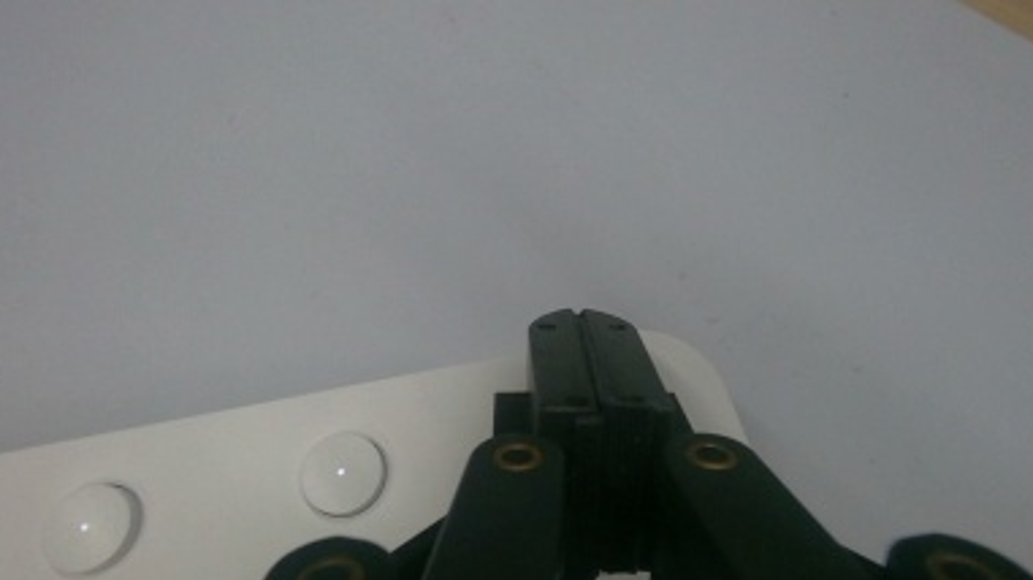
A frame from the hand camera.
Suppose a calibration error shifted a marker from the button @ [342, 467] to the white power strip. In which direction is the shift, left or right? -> left
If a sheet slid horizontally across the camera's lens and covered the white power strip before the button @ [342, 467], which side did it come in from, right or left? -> left
